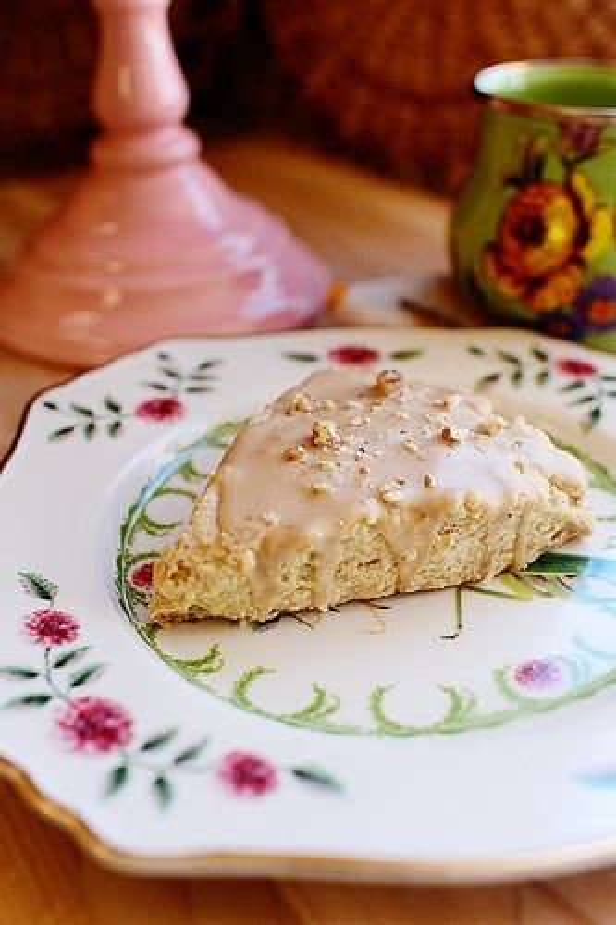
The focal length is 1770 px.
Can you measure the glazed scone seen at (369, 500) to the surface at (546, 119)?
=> 0.173 metres.
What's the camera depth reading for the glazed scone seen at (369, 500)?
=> 0.423 metres.
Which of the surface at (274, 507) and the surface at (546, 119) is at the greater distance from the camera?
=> The surface at (546, 119).
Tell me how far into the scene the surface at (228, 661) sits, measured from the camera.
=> 0.411 metres.
